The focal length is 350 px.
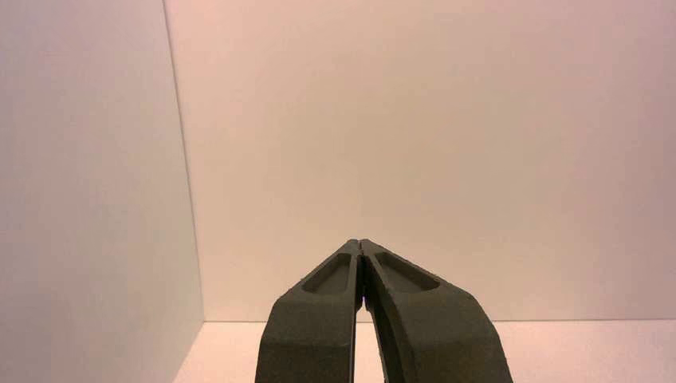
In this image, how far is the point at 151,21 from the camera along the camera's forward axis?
474 millimetres

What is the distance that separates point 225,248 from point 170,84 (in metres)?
0.293

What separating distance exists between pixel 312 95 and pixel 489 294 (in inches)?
19.61

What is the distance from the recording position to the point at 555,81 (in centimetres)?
53.0

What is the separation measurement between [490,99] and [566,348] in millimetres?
465

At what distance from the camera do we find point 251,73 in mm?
532

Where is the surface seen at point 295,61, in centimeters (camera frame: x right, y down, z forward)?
(-6.4, -20.4, 52.6)

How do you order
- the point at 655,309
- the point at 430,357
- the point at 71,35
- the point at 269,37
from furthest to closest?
the point at 655,309 → the point at 269,37 → the point at 71,35 → the point at 430,357

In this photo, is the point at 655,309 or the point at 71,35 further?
the point at 655,309

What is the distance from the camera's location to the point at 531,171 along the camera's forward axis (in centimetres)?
57.8

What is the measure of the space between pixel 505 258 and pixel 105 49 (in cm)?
69.0

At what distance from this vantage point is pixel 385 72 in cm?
52.9

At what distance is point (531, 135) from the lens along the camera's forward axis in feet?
1.831

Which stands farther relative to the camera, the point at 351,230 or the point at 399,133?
the point at 351,230

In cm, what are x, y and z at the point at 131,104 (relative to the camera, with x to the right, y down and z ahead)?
(-26.1, -11.4, 43.5)

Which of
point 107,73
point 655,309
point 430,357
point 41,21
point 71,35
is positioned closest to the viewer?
point 430,357

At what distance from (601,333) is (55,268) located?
0.855 m

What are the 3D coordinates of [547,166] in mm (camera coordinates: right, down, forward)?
(352, -47, 575)

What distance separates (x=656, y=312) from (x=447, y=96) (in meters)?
0.621

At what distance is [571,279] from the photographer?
65.5 centimetres

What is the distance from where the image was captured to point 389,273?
10.6cm

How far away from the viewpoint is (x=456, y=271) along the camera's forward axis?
64.9 centimetres
